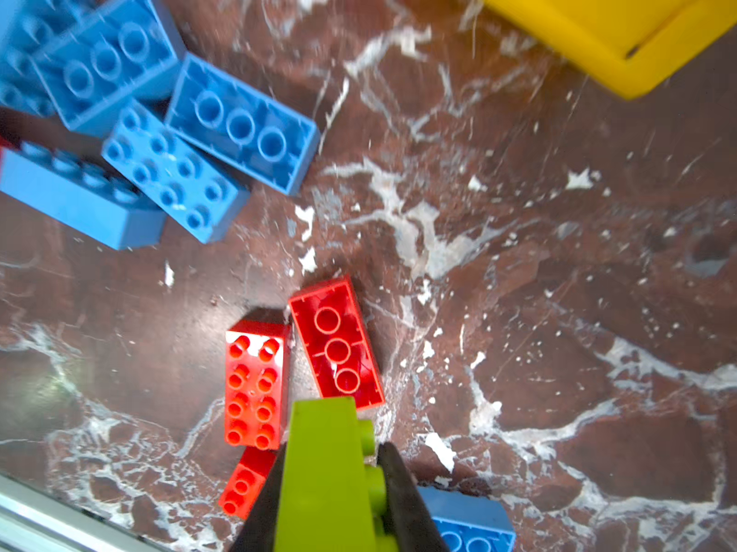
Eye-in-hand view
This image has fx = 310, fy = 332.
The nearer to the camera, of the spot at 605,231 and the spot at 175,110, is the spot at 175,110.
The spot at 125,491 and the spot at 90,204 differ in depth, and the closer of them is the spot at 90,204.
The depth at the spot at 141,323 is 17.6 cm.
